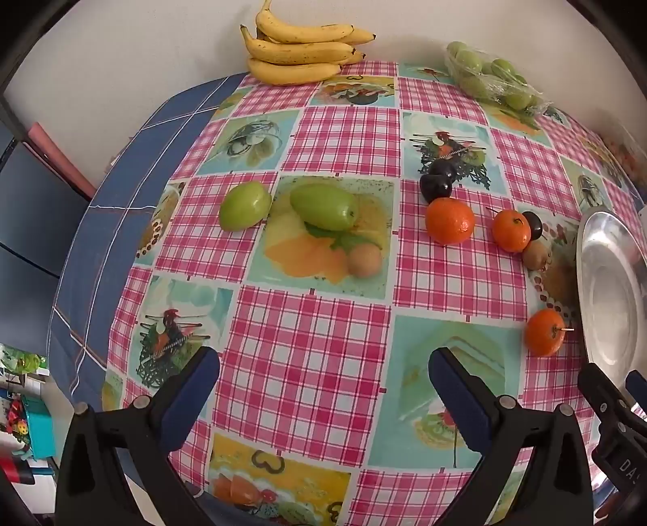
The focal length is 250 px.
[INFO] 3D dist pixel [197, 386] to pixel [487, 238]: 23.3 centimetres
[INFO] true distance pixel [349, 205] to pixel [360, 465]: 19.7 centimetres
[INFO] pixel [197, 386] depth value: 8.0 centimetres
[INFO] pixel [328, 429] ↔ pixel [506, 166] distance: 31.7 centimetres
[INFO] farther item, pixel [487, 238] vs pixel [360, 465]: Pixel [487, 238]
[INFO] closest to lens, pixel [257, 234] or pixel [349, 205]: Pixel [349, 205]
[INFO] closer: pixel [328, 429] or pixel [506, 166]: Pixel [328, 429]
